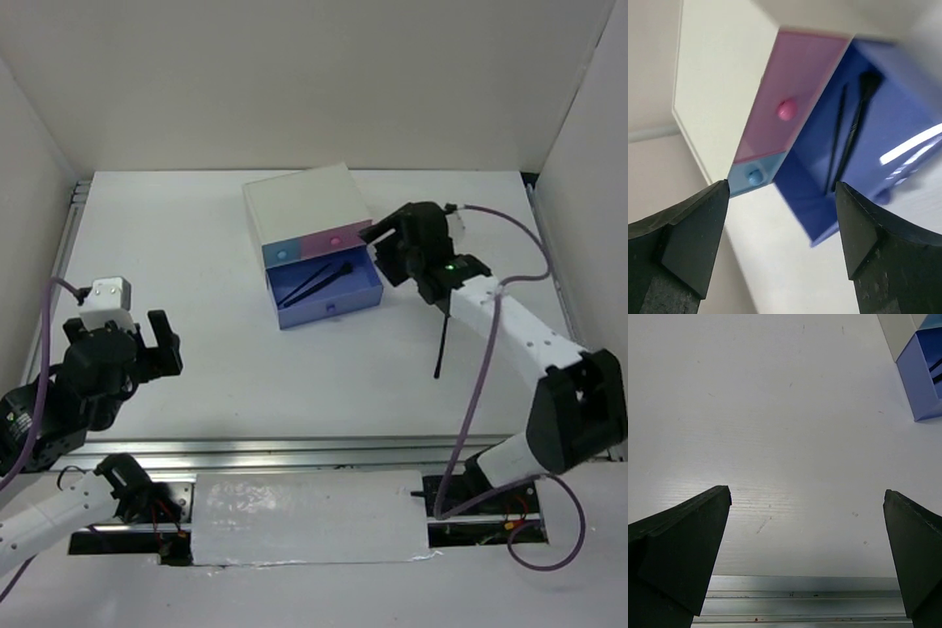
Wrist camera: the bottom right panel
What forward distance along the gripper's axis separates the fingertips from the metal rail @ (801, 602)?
It's 0.012 metres.
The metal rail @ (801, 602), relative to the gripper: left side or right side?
That's left.
